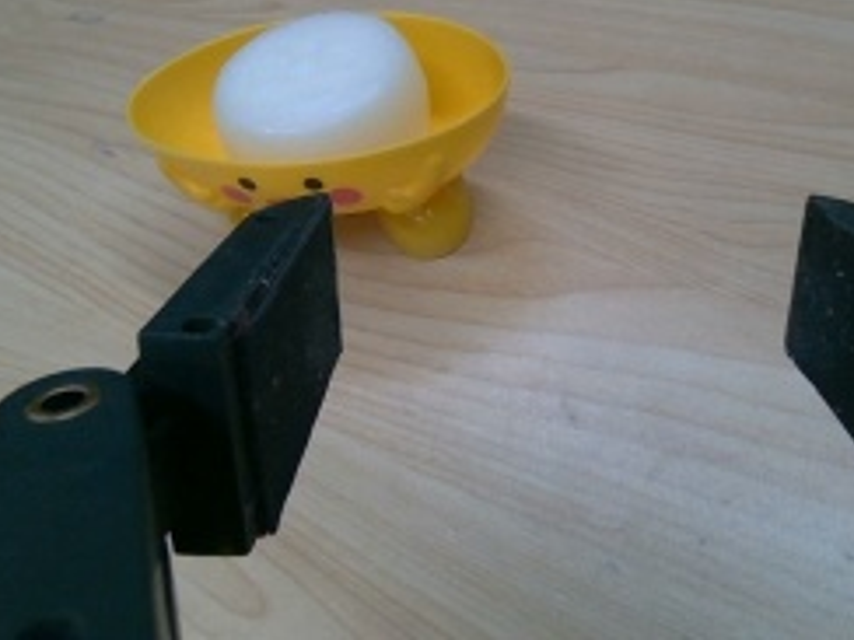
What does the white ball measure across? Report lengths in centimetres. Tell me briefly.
Close to 6.4cm.

